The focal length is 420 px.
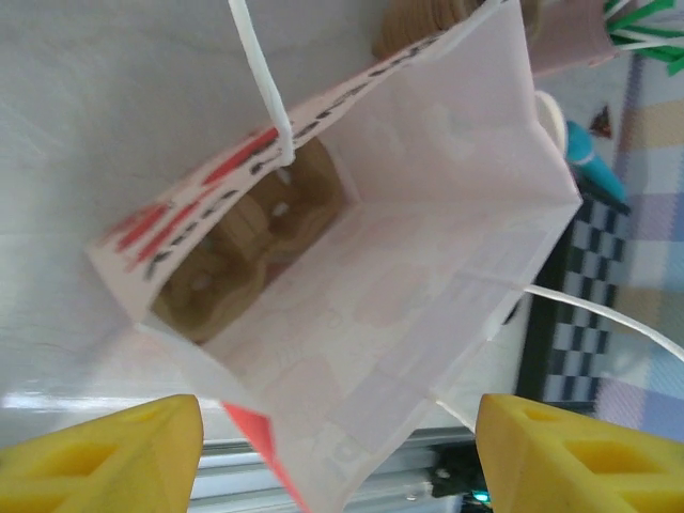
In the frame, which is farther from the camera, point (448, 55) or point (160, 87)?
point (160, 87)

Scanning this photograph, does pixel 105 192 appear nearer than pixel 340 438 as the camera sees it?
No

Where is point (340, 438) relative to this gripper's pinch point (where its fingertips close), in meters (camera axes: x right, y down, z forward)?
(0.001, 0.048, 0.100)

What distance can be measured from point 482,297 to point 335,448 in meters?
0.106

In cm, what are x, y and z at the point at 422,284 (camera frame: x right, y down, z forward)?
(5.3, 1.6, 25.6)

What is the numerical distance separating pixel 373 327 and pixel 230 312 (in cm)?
14.1

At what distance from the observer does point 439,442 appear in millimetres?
567

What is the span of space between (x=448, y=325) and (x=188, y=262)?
0.720ft

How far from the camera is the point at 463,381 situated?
0.583 metres

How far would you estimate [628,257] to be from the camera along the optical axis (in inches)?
30.76

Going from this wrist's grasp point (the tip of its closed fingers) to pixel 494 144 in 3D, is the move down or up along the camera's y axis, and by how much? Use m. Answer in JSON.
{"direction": "up", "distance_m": 0.102}

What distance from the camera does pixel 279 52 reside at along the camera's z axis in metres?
0.406

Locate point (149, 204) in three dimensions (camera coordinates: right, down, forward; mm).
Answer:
(-159, -45, 356)

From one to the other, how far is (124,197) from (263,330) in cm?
16.4

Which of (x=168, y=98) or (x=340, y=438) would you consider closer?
(x=340, y=438)

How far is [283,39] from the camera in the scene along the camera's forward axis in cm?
40.8

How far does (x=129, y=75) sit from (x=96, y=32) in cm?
3.6

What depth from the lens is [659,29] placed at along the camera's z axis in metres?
0.499

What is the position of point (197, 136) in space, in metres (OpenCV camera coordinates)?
(-0.123, -0.108, 0.372)

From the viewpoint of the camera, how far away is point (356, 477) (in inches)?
6.74

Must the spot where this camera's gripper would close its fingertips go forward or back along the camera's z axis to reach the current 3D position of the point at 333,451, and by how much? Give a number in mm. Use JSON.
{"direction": "forward", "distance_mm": 96}

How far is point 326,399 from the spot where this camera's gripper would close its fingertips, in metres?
0.132

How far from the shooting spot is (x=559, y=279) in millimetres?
627

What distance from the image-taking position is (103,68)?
330 mm

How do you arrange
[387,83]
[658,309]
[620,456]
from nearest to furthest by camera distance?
1. [620,456]
2. [387,83]
3. [658,309]

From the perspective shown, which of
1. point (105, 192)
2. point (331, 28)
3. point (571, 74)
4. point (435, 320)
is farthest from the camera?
point (571, 74)

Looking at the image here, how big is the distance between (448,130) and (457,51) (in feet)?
0.174
